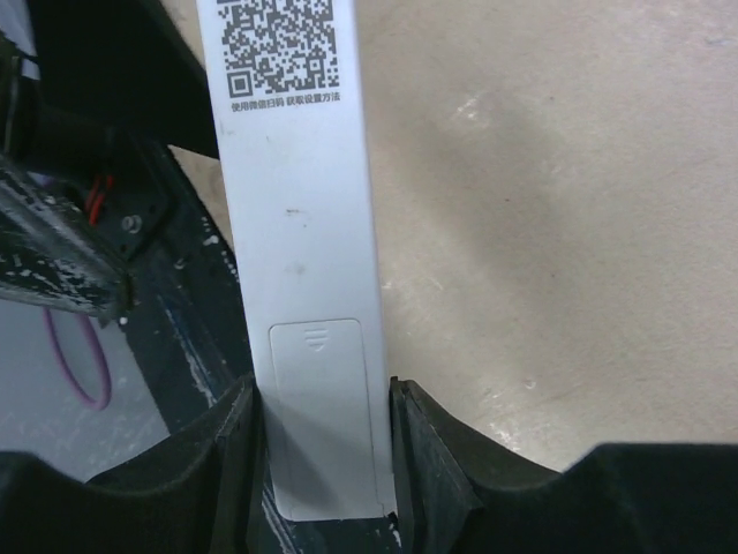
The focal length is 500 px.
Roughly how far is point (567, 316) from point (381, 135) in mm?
130

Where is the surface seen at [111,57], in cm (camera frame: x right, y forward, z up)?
(-8.2, 15.4, 7.0)

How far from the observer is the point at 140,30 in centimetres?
14.7

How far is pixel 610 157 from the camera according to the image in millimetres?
216

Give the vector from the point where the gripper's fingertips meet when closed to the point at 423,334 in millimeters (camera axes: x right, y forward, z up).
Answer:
(38, 104, 0)

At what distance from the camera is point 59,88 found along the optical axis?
164 mm

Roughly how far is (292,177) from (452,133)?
0.501 ft

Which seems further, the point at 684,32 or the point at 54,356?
the point at 54,356

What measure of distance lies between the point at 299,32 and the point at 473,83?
15.6 cm

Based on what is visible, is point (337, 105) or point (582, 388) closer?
point (337, 105)

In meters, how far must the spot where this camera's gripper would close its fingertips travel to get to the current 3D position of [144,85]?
0.110

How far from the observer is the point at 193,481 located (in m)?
0.060

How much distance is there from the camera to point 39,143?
31.7 cm

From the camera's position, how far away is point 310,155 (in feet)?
0.376

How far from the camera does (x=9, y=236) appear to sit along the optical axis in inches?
3.59

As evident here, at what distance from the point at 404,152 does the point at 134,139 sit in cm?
21.1

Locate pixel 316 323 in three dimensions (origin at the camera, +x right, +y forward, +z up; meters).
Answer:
(-0.013, 0.124, -0.012)

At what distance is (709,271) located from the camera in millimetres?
197

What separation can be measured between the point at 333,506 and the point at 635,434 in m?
0.136

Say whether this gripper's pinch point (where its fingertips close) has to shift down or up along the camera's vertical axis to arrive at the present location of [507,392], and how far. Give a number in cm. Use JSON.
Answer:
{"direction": "down", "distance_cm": 2.4}

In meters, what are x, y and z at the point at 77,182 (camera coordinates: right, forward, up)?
(-0.216, 0.357, 0.070)

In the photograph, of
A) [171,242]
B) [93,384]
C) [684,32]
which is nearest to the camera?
[684,32]

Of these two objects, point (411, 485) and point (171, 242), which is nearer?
point (411, 485)

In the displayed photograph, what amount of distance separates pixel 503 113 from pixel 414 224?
66mm

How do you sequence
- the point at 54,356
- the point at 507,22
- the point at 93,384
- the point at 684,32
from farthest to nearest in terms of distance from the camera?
the point at 54,356 → the point at 93,384 → the point at 507,22 → the point at 684,32

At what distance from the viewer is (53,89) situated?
16.4cm

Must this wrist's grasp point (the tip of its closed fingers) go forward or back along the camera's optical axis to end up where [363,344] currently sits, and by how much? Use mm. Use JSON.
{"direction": "back", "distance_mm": 22}
